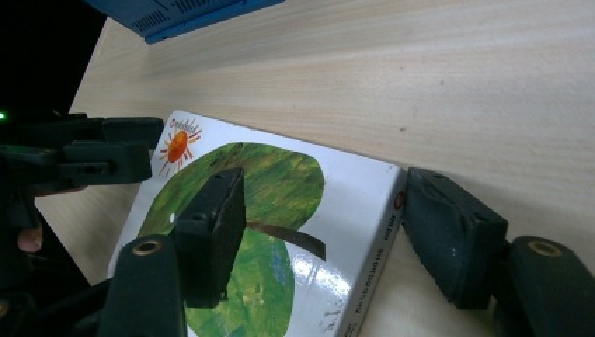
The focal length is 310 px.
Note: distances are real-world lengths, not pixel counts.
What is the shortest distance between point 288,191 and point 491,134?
0.070 metres

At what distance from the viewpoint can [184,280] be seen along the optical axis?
71 millimetres

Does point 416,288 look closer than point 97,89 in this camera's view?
Yes

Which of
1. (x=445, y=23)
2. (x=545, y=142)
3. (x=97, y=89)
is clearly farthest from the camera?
(x=97, y=89)

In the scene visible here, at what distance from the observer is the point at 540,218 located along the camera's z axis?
0.279 feet

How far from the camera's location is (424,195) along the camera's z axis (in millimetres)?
79

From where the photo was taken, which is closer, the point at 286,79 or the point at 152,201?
the point at 286,79

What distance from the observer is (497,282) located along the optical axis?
66 millimetres

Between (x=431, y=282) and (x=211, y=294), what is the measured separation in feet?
0.228

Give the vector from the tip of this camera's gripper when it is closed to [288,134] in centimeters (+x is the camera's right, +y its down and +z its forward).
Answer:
(-1.3, -2.6, 4.4)

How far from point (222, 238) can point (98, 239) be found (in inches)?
9.75

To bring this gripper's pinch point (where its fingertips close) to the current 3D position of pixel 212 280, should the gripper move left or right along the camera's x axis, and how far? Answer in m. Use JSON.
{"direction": "left", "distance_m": 0.028}

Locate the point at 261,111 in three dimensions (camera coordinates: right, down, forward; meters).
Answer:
(-0.020, -0.033, 0.174)

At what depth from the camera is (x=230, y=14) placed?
0.725ft

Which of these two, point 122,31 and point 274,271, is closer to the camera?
point 274,271

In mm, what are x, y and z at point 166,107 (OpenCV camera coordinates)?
(-108, -51, 252)

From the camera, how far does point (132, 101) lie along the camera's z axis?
11.95 inches

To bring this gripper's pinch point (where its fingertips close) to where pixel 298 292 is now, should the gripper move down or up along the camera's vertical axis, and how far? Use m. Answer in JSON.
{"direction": "down", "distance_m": 0.030}

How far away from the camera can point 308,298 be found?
0.103 meters

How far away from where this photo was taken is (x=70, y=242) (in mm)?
304

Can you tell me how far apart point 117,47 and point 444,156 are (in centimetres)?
42.9

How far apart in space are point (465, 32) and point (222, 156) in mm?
124

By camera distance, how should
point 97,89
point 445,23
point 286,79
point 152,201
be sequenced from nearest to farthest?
1. point 445,23
2. point 286,79
3. point 152,201
4. point 97,89

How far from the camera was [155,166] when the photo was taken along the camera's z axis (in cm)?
20.9

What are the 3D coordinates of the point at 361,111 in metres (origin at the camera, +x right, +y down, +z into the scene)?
(0.028, -0.025, 0.132)

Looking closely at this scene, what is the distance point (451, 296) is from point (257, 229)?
69 millimetres

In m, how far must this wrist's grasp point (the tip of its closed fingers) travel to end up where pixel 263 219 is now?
0.024
